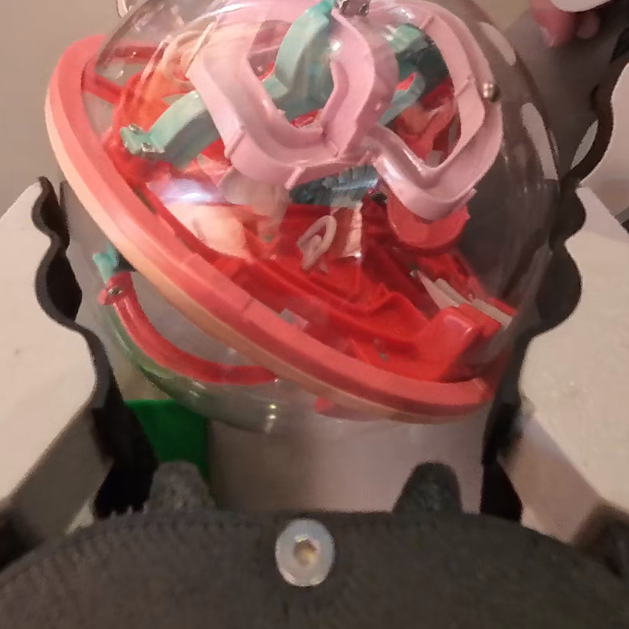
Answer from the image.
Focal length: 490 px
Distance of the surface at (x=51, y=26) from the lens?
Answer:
Estimated at 0.328 metres.
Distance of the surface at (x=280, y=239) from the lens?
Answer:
Estimated at 0.105 metres.
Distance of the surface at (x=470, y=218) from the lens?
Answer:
Estimated at 0.116 metres.
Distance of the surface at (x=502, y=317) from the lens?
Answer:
Estimated at 0.120 metres.
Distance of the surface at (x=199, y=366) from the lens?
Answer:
Estimated at 0.119 metres.
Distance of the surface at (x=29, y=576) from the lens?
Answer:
Estimated at 0.053 metres.
